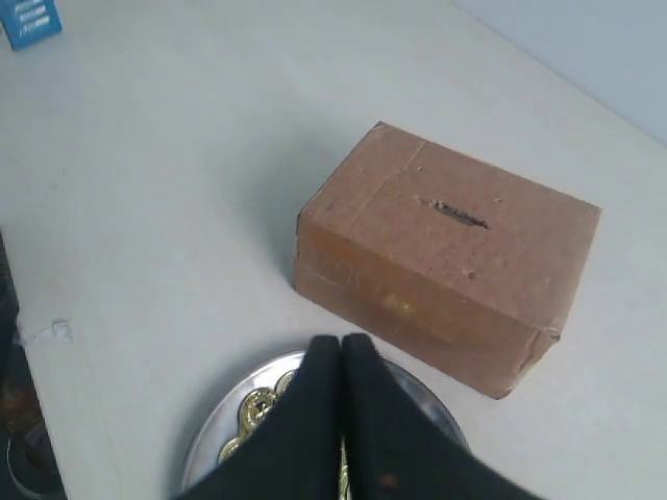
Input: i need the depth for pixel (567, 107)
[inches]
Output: 26.4 inches.
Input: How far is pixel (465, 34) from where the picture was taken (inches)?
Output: 30.2 inches.
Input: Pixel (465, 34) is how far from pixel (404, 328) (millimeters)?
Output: 534 millimeters.
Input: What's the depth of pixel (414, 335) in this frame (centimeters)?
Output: 40.5 centimeters.
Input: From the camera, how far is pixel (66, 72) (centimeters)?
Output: 64.5 centimeters.
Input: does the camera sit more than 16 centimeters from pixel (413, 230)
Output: Yes.
